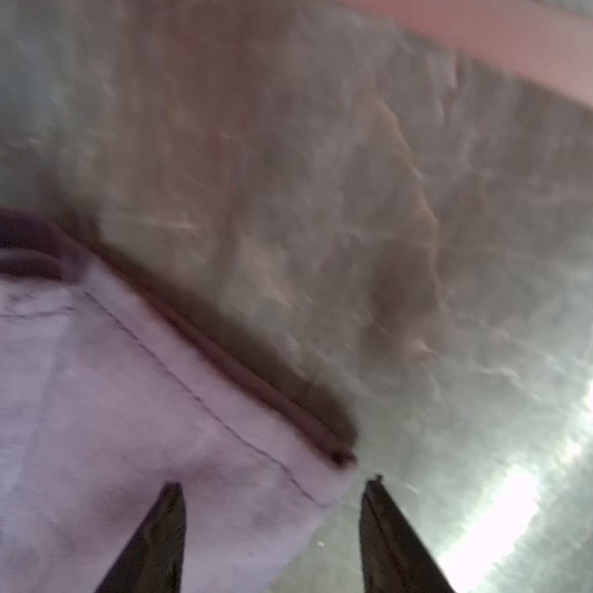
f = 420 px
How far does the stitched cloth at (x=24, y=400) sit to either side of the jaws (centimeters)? left 8.7 centimeters
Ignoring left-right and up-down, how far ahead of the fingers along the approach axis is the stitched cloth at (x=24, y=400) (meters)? around 0.050 meters
